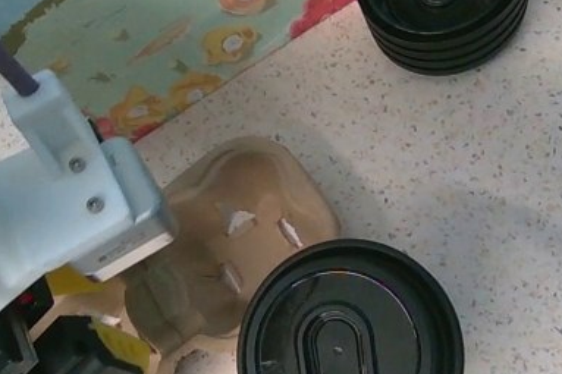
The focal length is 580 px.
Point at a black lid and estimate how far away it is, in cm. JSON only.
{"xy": [351, 343], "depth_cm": 21.0}
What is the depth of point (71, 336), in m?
0.230
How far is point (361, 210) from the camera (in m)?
0.331
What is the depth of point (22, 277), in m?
0.202
